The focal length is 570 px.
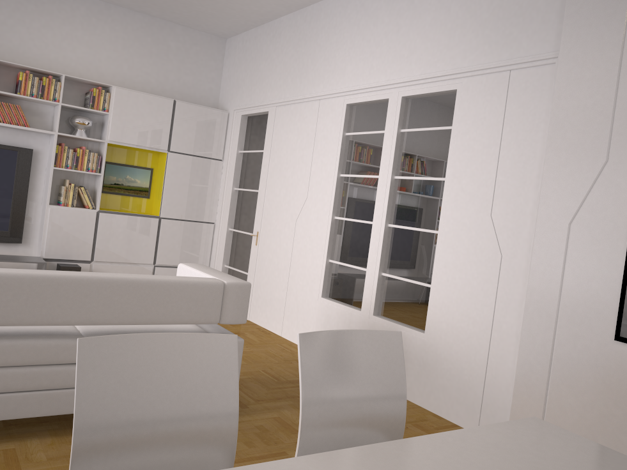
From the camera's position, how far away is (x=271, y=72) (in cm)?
655

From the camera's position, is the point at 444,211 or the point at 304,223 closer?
the point at 444,211

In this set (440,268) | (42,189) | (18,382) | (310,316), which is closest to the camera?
(18,382)

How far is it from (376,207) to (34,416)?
9.73 feet

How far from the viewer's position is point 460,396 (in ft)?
12.9

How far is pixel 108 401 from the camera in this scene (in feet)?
5.07

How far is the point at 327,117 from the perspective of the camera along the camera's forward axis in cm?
553

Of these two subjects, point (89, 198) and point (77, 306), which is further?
point (89, 198)

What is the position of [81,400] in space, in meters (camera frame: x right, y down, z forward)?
(-0.60, 0.43, 1.49)

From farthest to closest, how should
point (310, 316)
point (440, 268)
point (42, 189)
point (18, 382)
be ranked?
point (42, 189) > point (310, 316) > point (440, 268) > point (18, 382)

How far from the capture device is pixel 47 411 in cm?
293

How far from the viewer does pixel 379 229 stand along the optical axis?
476 cm

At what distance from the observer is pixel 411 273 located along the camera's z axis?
4.48 metres

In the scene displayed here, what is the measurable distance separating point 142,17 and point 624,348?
6.46 metres

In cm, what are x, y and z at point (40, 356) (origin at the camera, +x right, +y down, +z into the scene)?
(-137, 61, 288)

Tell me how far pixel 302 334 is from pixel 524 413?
6.65 feet

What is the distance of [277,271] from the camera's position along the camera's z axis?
19.9 feet

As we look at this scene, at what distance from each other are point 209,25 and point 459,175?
14.7 feet

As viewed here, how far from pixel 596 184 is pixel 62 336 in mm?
2960

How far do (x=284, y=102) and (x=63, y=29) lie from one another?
2.77 meters

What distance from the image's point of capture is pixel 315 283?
5.47m

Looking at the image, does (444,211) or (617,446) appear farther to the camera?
(444,211)

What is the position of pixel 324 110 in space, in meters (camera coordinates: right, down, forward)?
(0.11, -1.24, 5.59)
